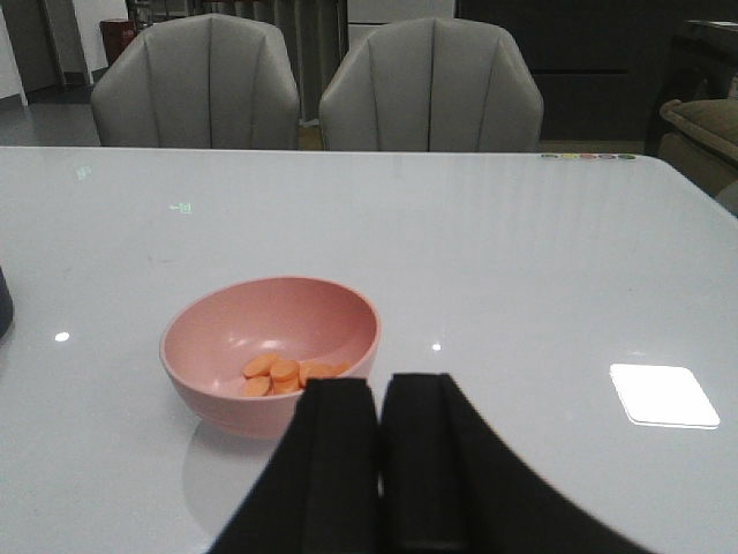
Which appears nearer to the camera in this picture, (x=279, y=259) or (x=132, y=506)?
(x=132, y=506)

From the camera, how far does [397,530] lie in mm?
75

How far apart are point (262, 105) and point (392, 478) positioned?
1.304 metres

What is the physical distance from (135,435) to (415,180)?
530 mm

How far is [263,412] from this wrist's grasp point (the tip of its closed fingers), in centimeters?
19.5

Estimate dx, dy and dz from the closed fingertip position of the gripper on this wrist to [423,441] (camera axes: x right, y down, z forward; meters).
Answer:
(0.006, -0.004, -0.028)

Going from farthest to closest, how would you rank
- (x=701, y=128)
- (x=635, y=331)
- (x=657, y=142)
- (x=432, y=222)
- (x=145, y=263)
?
(x=657, y=142), (x=701, y=128), (x=432, y=222), (x=145, y=263), (x=635, y=331)

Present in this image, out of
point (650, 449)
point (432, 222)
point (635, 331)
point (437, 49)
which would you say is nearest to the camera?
point (650, 449)

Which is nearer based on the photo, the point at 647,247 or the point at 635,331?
the point at 635,331

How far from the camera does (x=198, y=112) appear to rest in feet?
4.529

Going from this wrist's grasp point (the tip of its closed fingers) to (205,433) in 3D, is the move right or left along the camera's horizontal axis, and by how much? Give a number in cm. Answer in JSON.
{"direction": "left", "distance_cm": 10.3}

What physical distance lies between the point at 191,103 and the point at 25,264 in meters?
0.898

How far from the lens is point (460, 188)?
0.751 meters

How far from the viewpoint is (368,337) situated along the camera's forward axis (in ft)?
1.268

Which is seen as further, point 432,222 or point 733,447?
point 432,222

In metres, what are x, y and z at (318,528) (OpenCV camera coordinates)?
(-0.006, 0.033, 0.071)

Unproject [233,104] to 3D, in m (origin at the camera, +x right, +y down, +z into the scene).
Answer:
(-0.314, -0.378, 1.354)

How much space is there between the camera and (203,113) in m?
1.385

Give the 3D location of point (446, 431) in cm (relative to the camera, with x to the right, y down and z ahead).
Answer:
(1.3, 2.7, 9.1)

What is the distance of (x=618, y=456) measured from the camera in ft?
1.102

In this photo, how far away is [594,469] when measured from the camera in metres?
0.327

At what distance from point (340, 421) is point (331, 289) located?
1.055 ft

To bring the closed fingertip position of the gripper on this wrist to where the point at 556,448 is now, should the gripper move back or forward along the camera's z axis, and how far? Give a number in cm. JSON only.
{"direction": "forward", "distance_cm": 22.4}

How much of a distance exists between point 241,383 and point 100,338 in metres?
0.139

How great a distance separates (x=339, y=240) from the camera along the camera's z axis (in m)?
0.609

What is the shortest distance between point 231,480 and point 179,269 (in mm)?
280

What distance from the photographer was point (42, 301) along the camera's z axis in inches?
19.65
